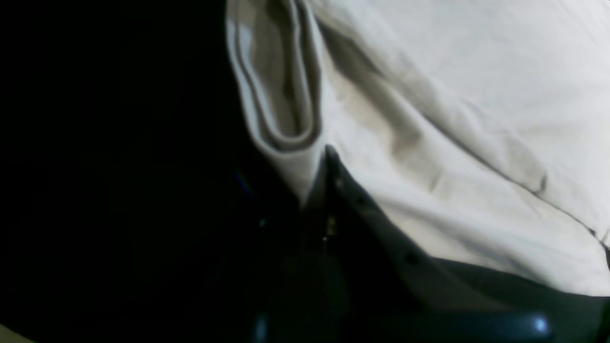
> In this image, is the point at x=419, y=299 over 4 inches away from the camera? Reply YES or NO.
NO.
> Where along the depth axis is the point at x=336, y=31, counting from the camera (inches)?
~5.1 inches.
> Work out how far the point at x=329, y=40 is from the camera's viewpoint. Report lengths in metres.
~0.130 metres.
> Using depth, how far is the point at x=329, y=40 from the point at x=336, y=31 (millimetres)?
~5 millimetres.
